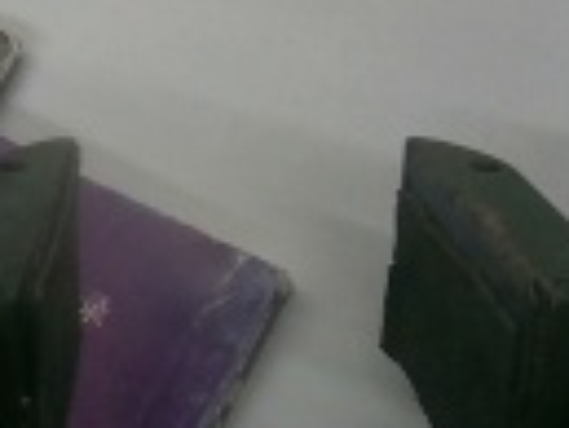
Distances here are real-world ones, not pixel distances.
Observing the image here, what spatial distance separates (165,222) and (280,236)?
0.015 metres

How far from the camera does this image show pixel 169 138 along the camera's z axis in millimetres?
136

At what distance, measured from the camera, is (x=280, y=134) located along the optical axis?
132 millimetres

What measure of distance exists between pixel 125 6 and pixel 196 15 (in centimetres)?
1.2

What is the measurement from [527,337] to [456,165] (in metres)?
0.022

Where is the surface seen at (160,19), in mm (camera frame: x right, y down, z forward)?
(-19, -29, 143)

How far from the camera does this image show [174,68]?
13.9 cm

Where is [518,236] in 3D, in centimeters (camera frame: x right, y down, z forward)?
(1.8, 0.2, 7.8)

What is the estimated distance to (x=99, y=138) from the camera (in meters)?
0.138

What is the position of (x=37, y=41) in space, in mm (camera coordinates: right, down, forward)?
(-39, -27, 146)

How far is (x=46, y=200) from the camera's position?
8.4cm

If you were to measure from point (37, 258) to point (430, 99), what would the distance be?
0.069 m

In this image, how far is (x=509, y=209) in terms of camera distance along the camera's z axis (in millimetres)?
83

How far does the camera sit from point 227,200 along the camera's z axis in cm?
13.1

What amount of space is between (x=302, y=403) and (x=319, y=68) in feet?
0.150

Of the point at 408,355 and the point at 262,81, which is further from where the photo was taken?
the point at 262,81

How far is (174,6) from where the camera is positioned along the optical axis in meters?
0.143

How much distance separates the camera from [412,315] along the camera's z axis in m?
0.092

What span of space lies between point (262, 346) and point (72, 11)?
0.062 m
